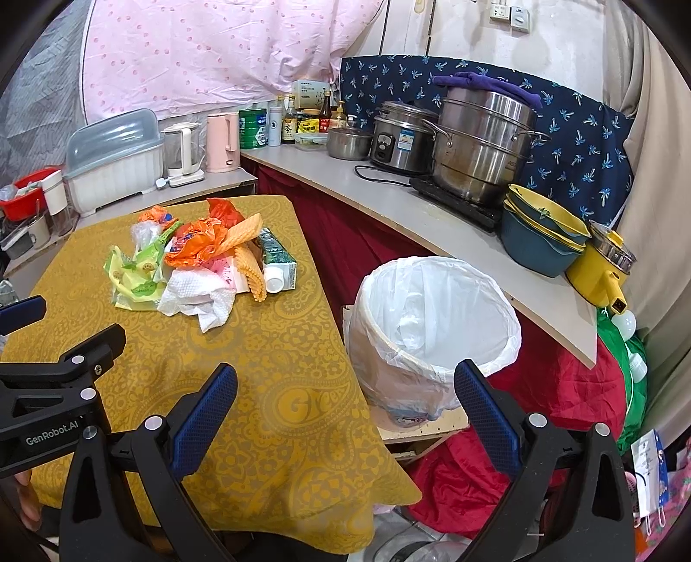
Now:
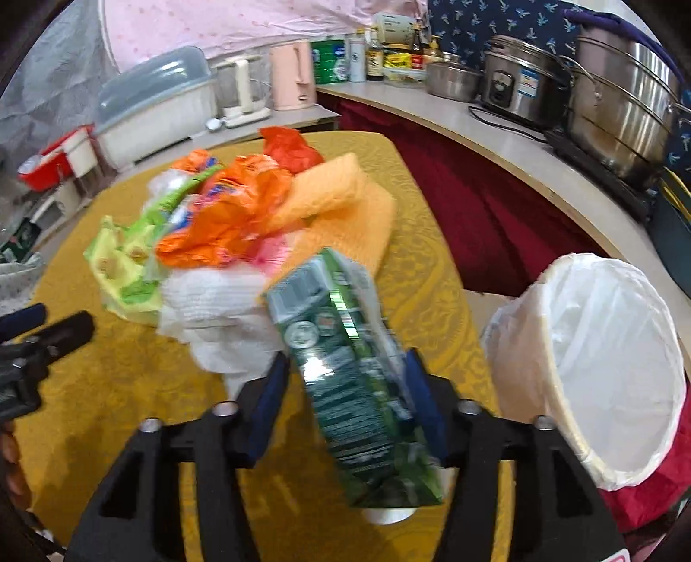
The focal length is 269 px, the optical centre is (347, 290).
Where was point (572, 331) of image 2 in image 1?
[423, 313]
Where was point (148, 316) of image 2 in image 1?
[149, 304]
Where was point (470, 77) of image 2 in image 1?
[361, 140]
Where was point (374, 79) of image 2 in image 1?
[288, 143]
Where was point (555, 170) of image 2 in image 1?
[409, 208]
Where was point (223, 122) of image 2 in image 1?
[167, 181]
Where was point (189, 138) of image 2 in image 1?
[140, 193]
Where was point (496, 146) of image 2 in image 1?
[367, 197]
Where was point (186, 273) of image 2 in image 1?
[180, 272]
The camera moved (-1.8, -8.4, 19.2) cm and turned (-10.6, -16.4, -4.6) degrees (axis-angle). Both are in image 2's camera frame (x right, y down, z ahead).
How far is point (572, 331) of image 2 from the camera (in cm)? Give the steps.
In image 1: (423, 313)
Lens distortion: too large to triangulate
Depth ≈ 26.7 cm
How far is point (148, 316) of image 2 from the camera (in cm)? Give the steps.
In image 1: (149, 304)
Lens distortion: too large to triangulate
Depth ≈ 18.2 cm
